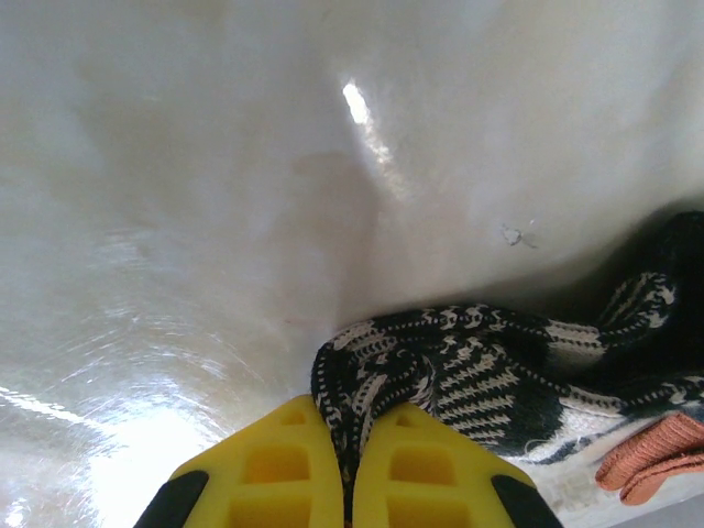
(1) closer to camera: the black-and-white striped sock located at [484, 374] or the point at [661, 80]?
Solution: Going with the point at [661, 80].
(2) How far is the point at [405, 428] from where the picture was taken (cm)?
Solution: It's roughly 7.8 centimetres from the lens.
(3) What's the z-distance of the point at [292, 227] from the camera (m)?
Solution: The depth is 0.067 metres.
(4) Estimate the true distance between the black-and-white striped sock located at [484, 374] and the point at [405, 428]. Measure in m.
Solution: Roughly 0.025 metres.
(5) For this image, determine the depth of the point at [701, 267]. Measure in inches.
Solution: Somewhere near 3.6 inches.
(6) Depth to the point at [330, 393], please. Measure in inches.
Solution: That's 3.3 inches.
